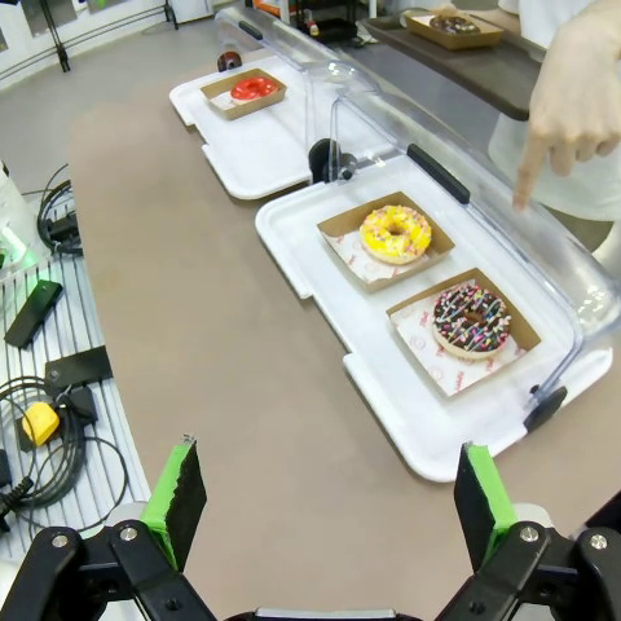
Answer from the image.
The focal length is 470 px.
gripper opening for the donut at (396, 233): 9 centimetres
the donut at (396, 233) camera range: 63 centimetres
